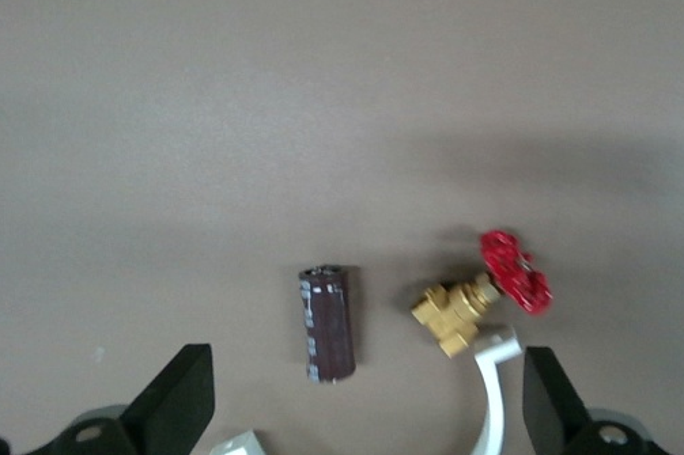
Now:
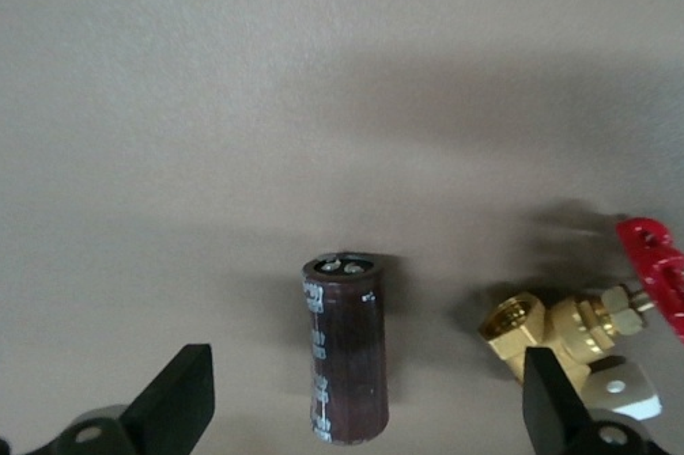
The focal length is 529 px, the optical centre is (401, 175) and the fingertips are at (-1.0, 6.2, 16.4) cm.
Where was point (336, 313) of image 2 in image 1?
[318, 298]
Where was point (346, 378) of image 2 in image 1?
[326, 338]
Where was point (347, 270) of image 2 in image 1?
[325, 273]
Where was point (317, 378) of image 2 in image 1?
[308, 339]
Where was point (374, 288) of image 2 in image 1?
[341, 282]
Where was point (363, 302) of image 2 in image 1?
[335, 291]
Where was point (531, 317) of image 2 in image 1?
[436, 296]
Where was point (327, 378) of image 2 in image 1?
[314, 339]
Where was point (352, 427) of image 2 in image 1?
[332, 370]
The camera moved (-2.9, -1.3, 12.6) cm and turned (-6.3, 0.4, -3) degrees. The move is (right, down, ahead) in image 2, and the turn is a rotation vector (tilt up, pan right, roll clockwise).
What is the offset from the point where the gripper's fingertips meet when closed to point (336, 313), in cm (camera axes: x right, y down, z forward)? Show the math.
In image 1: (318, 298)
Lens distortion: small
With the camera's turn undone = (318, 298) rotated by (6.3, -0.4, 3) degrees = (311, 234)
Parallax in y = 234 - 313 = -79 px
Pixels from centre = 234 - 175 = 59 px
Depth = (focal length * move down - pixels from centre * move ahead) / parallax = (529 * (-1.3) - 59 * 12.6) / (-79) = (-687.7 - 743.4) / (-79) = -1431.1 / (-79) = 18.1 cm
Right of the camera = (x - centre x) * depth / focal length = (336 - 401) * 18.1 / 529 = -2.2 cm
Down from the camera = (y - centre y) * depth / focal length = (313 - 175) * 18.1 / 529 = 4.7 cm
From the fingertips = (right, down, depth) - fingertips = (-2.2, 4.7, 18.1) - (-1.0, 6.2, 16.4) = (-1.2, -1.5, 1.7) cm
Would closing now pinch that exact spot? no
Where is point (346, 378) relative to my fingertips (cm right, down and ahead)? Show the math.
In image 1: (326, 338)
Lens distortion: small
With the camera's turn undone = (326, 338) rotated by (6.3, -0.4, 3) degrees = (318, 272)
Parallax in y = 272 - 378 = -106 px
Pixels from centre = 272 - 175 = 97 px
Depth = (focal length * move down - pixels from centre * move ahead) / parallax = (529 * (-1.3) - 97 * 12.6) / (-106) = (-687.7 - 1222.2) / (-106) = -1909.9 / (-106) = 18.0 cm
Right of the camera = (x - centre x) * depth / focal length = (346 - 401) * 18.0 / 529 = -1.9 cm
Down from the camera = (y - centre y) * depth / focal length = (378 - 175) * 18.0 / 529 = 6.9 cm
From the fingertips = (right, down, depth) - fingertips = (-1.9, 6.9, 18.0) - (-1.0, 6.2, 16.4) = (-0.9, 0.7, 1.6) cm
Would closing now pinch that exact spot? no
